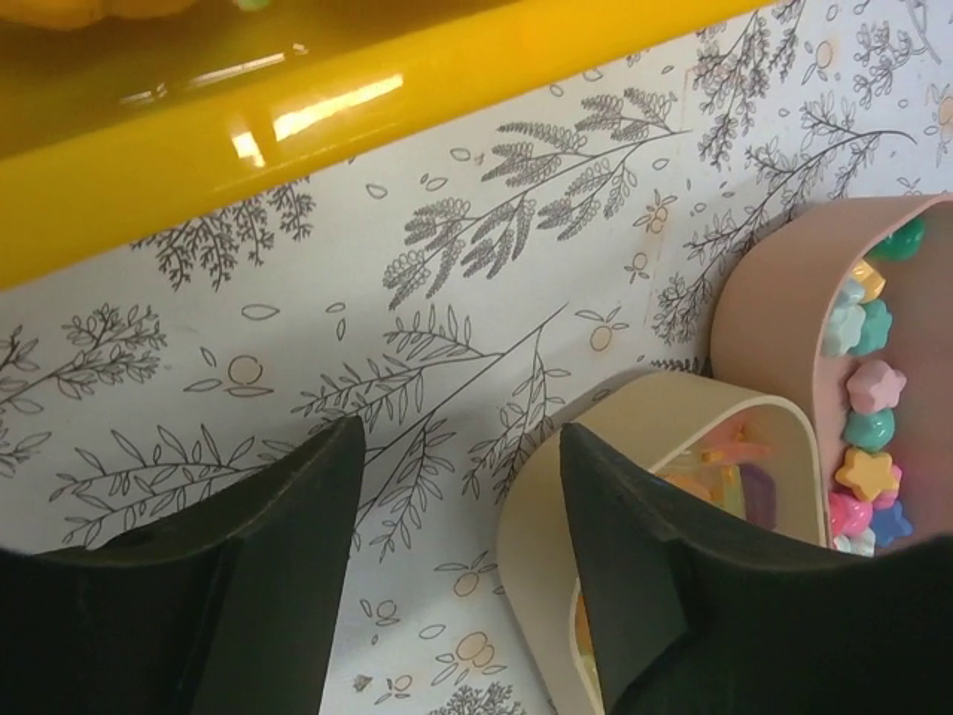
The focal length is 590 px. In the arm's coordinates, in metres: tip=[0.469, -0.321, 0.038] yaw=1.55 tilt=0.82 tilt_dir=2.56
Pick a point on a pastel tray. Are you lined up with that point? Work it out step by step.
Pastel tray: at (663, 410)
Spot straight below the gripper: (432, 417)
Gap right in the image ≈ 0.065 m
Gap up in the image ≈ -0.001 m
Image right, in the arm's axes = (cos(yaw), sin(yaw)) = (cos(1.55), sin(1.55)) = (0.021, 1.000)
Image up, in the arm's axes = (-sin(yaw), cos(yaw)) = (-1.000, 0.021)
Move = gap right × image right + gap up × image up = 0.065 × (0.021, 1.000) + (-0.001) × (-1.000, 0.021) = (0.002, 0.065) m
Target = tip + move = (0.469, -0.321) + (0.002, 0.065) = (0.471, -0.256) m
Length of the move = √(0.002² + 0.065²) = 0.065 m
Lined up (within 0.02 m)? 0.065 ≥ 0.02, so no
